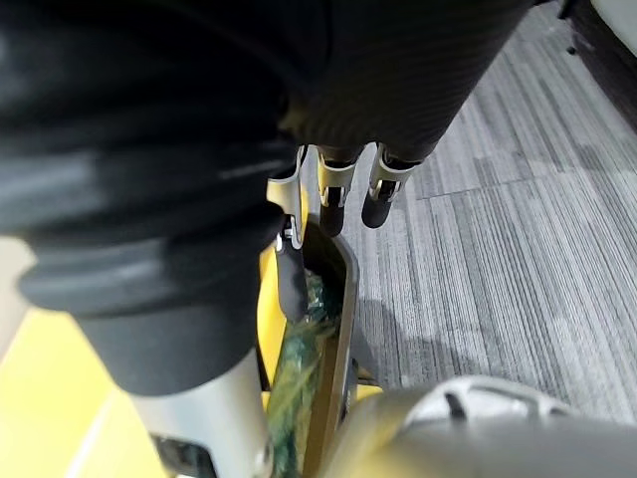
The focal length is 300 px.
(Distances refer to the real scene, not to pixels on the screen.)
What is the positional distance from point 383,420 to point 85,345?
231 millimetres

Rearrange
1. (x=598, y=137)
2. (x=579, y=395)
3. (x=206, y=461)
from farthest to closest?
(x=598, y=137), (x=579, y=395), (x=206, y=461)

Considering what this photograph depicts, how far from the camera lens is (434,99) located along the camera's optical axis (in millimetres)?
66

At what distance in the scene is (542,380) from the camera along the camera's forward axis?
1.528 ft

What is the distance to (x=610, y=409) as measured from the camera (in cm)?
42.2

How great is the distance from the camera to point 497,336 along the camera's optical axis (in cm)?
51.5

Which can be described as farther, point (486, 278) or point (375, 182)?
point (486, 278)

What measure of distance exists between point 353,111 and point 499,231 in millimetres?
644

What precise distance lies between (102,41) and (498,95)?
0.939 meters

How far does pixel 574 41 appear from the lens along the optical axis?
0.735 metres

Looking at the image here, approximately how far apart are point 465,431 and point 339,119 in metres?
0.123

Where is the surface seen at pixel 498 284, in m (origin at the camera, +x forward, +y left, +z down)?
(0.551, -0.346, 0.060)

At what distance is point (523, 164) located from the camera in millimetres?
640

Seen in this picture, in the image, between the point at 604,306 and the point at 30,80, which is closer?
the point at 30,80

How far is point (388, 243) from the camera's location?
66.2cm

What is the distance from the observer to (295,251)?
13.8 cm

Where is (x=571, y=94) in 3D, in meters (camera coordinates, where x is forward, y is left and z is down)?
(0.676, -0.601, -0.362)

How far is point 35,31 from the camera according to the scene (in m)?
0.030

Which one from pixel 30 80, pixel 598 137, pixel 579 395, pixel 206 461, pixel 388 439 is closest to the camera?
pixel 30 80

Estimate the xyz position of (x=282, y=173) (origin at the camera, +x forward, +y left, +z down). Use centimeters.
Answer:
(10.9, 1.0, -2.8)

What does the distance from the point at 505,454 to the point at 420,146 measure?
0.354 feet

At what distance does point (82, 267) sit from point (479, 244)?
66.4 centimetres

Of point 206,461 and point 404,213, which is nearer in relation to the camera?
point 206,461
